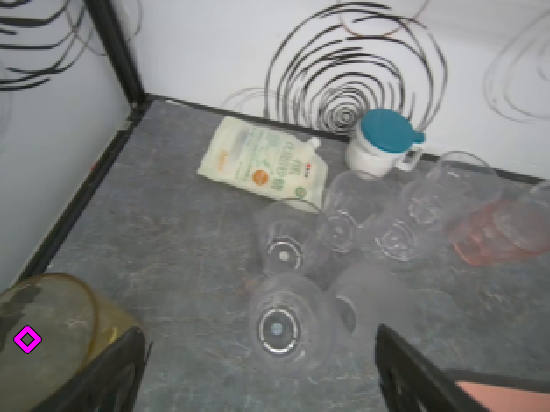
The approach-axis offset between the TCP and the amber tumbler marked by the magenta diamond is 4.8 cm.
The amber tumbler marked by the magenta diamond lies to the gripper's left.
